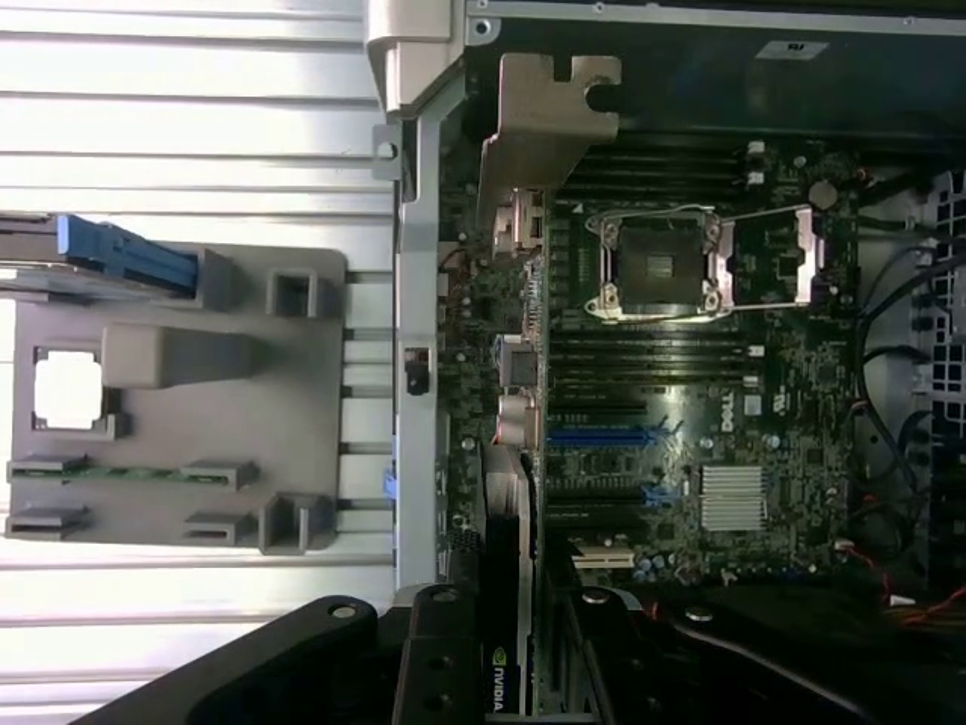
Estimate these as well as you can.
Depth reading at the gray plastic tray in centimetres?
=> 40.8 cm.
